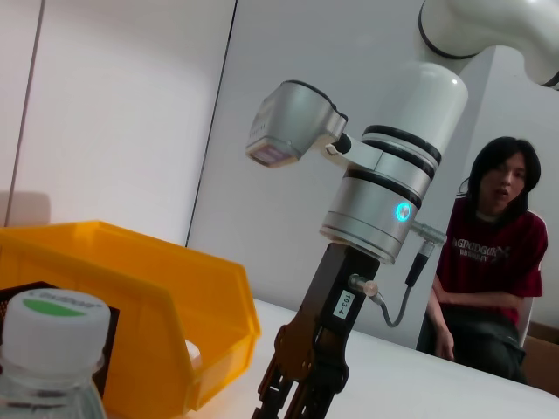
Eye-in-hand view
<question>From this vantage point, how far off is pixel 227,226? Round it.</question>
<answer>34 inches.</answer>
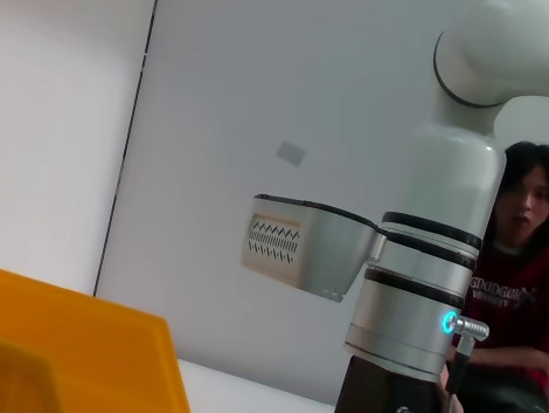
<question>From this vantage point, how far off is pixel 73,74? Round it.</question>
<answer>27 inches.</answer>
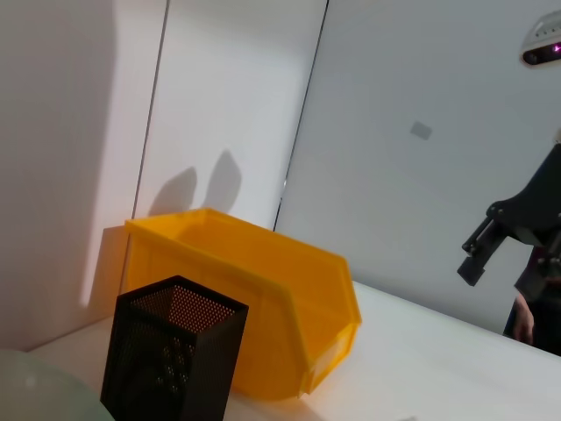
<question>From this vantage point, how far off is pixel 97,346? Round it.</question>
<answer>20 inches.</answer>
